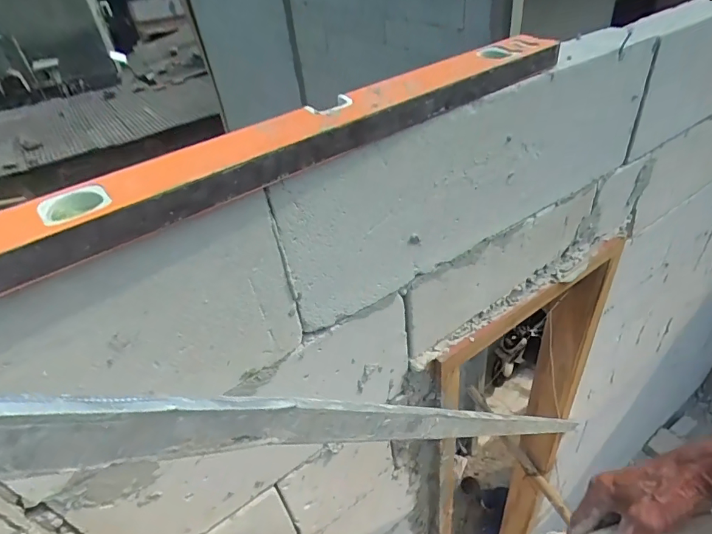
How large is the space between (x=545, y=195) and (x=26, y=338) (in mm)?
618

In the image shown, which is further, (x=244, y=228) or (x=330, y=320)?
(x=330, y=320)

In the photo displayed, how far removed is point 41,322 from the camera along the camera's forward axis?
12.87 inches

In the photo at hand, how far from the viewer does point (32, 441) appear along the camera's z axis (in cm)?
17.2

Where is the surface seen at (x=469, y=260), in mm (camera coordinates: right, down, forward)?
(154, -9, 611)

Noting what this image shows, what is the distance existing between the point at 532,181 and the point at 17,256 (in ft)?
1.862

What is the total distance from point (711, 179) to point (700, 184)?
46mm

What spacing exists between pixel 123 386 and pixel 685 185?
1.153m

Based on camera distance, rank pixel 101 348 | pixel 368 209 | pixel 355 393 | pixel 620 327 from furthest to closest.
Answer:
pixel 620 327 > pixel 355 393 > pixel 368 209 > pixel 101 348

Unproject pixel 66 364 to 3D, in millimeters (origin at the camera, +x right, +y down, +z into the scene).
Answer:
(-214, 72, 351)

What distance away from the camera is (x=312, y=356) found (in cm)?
51.9

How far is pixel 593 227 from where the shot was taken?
0.797 meters

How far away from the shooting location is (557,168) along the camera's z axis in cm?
64.5

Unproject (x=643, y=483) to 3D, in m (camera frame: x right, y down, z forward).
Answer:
(0.260, 0.195, 0.397)

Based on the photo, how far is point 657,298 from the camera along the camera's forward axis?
1344 millimetres

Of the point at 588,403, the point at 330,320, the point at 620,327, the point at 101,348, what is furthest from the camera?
the point at 588,403

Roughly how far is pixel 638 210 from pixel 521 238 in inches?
15.75

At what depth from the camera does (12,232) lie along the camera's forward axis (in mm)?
293

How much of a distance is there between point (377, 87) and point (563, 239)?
0.461 meters

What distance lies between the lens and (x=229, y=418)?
24.9 centimetres

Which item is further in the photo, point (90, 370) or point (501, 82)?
point (501, 82)

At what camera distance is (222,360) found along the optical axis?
43.9 centimetres
